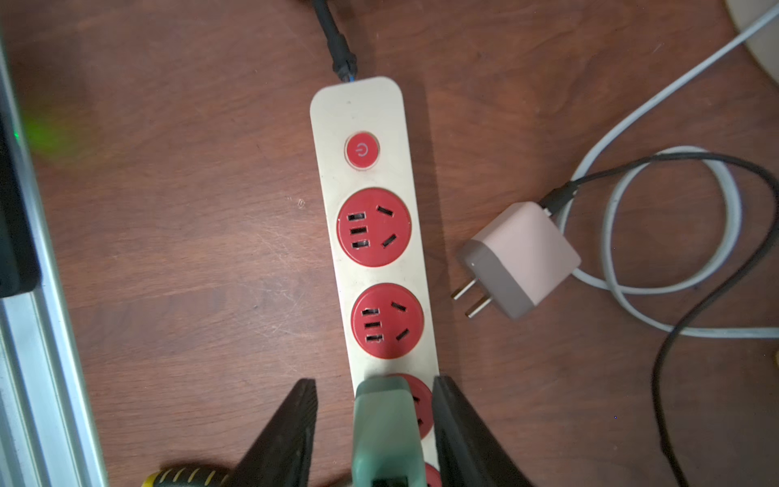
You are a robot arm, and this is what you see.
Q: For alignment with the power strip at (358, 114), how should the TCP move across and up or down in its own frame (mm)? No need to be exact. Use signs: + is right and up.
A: -10, 80
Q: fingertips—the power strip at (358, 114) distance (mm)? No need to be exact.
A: 108
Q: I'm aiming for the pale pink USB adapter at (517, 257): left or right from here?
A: right
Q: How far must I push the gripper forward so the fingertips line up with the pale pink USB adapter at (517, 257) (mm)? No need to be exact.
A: 50
